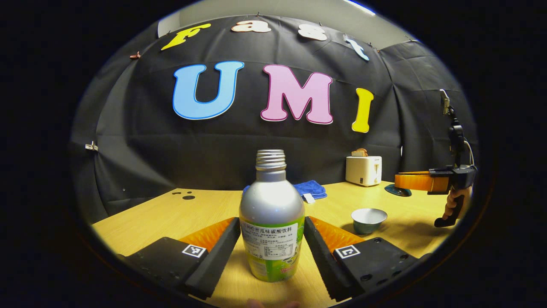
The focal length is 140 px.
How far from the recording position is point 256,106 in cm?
50.8

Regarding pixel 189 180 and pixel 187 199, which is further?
pixel 189 180

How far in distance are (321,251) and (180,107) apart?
0.636m

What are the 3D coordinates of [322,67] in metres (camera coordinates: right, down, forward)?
(0.227, -0.505, 0.526)

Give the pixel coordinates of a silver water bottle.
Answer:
(272, 209)

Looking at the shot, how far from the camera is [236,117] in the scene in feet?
1.645

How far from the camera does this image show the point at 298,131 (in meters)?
0.567

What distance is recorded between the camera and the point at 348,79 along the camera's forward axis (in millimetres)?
570

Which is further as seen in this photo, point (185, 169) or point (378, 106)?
point (378, 106)

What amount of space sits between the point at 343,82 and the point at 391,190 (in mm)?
650

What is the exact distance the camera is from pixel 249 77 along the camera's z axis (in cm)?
47.4

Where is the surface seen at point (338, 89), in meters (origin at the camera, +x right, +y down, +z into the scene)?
(0.312, -0.388, 0.571)

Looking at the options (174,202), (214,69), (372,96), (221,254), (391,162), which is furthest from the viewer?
(391,162)

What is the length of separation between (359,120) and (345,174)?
1.134ft

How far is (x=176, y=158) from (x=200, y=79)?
393 mm

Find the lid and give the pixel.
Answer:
(397, 191)

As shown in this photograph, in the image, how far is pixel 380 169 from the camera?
0.551 m

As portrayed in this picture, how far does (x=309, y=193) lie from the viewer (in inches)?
18.53

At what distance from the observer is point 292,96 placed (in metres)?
0.521

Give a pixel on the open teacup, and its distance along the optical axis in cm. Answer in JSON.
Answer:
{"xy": [369, 219], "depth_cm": 19.5}
